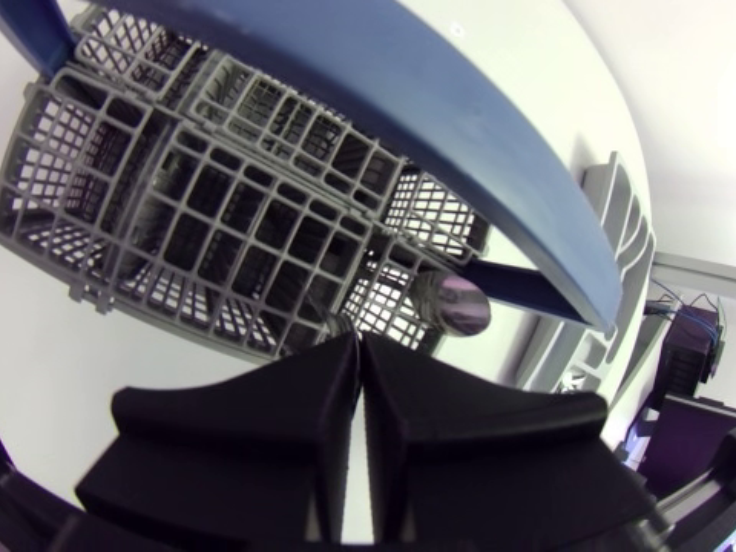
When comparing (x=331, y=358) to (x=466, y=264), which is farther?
(x=466, y=264)

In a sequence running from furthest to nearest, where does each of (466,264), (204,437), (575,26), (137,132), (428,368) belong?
1. (575,26)
2. (466,264)
3. (137,132)
4. (428,368)
5. (204,437)

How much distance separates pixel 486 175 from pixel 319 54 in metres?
0.027

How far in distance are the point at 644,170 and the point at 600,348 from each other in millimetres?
424

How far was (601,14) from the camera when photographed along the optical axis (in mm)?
351

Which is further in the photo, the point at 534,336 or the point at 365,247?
the point at 534,336

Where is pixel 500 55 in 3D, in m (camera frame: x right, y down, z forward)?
(0.152, -0.245, 0.314)

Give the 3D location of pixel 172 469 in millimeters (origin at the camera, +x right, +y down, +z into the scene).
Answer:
(-25, 26, 35)

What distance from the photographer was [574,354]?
41.6 centimetres

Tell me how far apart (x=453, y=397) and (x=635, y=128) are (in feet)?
2.821

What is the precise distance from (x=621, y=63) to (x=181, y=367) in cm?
79.3

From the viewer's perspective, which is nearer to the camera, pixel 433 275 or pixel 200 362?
pixel 433 275

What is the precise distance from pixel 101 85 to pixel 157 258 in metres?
0.068

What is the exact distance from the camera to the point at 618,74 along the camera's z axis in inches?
17.98

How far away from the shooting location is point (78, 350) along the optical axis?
18.8 cm

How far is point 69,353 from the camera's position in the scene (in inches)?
7.26

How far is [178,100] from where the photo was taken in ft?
0.329

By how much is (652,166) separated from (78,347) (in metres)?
1.106

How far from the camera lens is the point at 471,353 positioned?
36.5 cm

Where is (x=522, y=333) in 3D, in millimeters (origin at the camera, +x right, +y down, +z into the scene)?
(194, 75, 406)

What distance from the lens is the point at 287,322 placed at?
0.138 meters

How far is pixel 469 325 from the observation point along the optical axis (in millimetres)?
142

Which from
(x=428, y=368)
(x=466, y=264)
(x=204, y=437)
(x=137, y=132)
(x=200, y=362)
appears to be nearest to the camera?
(x=204, y=437)
